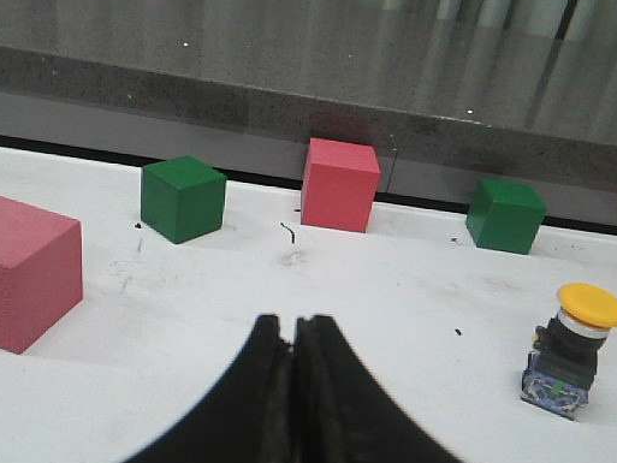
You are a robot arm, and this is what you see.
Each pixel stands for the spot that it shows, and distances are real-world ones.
Q: distance between point (76, 402) and point (261, 396)?
=> 0.262 m
Range to point (76, 304)?
=> 0.379 m
Length of the straight line joining point (71, 203) and point (76, 304)?
=> 0.139 m
Report the depth value at point (95, 322).
=> 0.369 m
Distance of point (261, 396) from the lens?
=> 0.087 m
Compute the depth of point (466, 385) in camera coordinates.
=> 0.375 m
Which is farther away in this picture, point (499, 434) or point (71, 203)?
=> point (71, 203)
